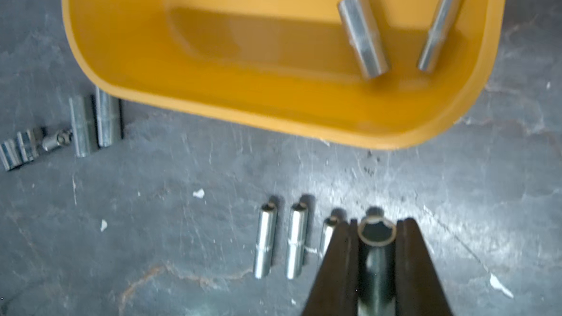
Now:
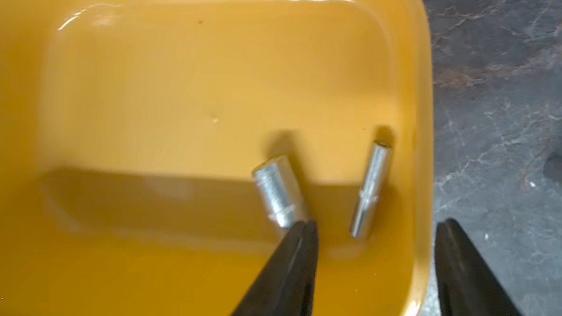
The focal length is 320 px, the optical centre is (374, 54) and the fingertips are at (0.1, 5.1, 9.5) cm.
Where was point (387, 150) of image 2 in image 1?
out of view
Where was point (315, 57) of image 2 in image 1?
out of view
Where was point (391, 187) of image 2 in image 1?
[458, 31]
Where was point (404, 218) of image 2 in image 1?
[468, 58]
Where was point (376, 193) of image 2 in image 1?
[444, 32]
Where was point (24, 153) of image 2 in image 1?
out of view
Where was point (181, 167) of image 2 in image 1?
[274, 9]
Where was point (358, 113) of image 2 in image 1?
out of view
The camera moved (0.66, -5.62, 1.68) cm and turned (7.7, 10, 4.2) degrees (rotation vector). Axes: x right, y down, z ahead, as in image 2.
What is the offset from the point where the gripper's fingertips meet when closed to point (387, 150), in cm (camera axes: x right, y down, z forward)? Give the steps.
In image 1: out of view, so can't triangulate
Estimated depth ≈ 16.8 cm
Right of the camera ≈ 0.7 cm
Down from the camera ≈ 4.7 cm
From the fingertips = (right, down, depth) − fingertips = (0.7, 4.7, 16.8) − (0.1, 5.1, 9.5) = (0.6, -0.4, 7.3) cm
Between the fingers? no
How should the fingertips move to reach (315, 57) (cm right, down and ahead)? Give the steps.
In image 1: out of view, so can't triangulate
Estimated depth ≈ 18.2 cm
Right of the camera = (x − centre x) × depth ÷ focal length = (315 − 374) × 18.2 ÷ 320 = -3.4 cm
Down from the camera = (y − centre y) × depth ÷ focal length = (57 − 54) × 18.2 ÷ 320 = 0.2 cm
From the fingertips = (right, down, depth) − fingertips = (-3.4, 0.2, 18.2) − (0.1, 5.1, 9.5) = (-3.5, -4.9, 8.7) cm
Between the fingers? no
